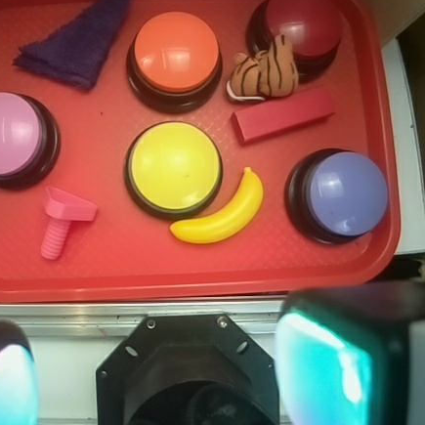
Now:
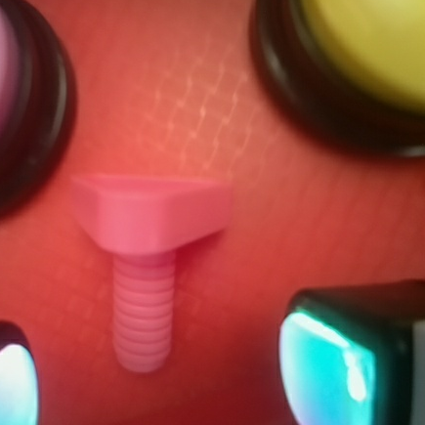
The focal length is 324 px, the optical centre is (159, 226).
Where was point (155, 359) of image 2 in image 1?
[53, 254]
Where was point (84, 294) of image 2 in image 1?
[37, 228]
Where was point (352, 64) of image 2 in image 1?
[134, 187]
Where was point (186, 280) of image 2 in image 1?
[74, 235]
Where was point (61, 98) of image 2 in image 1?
[52, 157]
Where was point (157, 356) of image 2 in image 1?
[54, 254]
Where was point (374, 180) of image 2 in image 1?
[149, 223]
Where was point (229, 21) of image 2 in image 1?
[121, 150]
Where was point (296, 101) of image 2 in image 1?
[127, 189]
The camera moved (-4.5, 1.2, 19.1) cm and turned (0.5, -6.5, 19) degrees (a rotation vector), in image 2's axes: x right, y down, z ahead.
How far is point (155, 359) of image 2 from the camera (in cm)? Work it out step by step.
Match in image 1: (53, 254)
Lens distortion: small
Without the rotation = (53, 254) rotated by (-0.5, 6.5, -19) degrees = (106, 282)
Shift in y = 282 - 359 = -77 px
Pixels from centre = 282 - 226 = 56 px
Depth = (focal length * move down - pixels from centre * move ahead) / shift = (324 * 1.2 - 56 * 19.1) / (-77) = (388.8 - 1069.6) / (-77) = -680.8 / (-77) = 8.8 cm
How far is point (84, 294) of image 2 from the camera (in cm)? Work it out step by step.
Match in image 1: (37, 228)
Lens distortion: small
Without the rotation = (37, 228) rotated by (-0.5, 6.5, -19) degrees = (84, 263)
Shift in y = 263 - 294 = -31 px
Pixels from centre = 263 - 226 = 37 px
Depth = (focal length * move down - pixels from centre * move ahead) / shift = (324 * 1.2 - 37 * 19.1) / (-31) = (388.8 - 706.7) / (-31) = -317.9 / (-31) = 10.3 cm
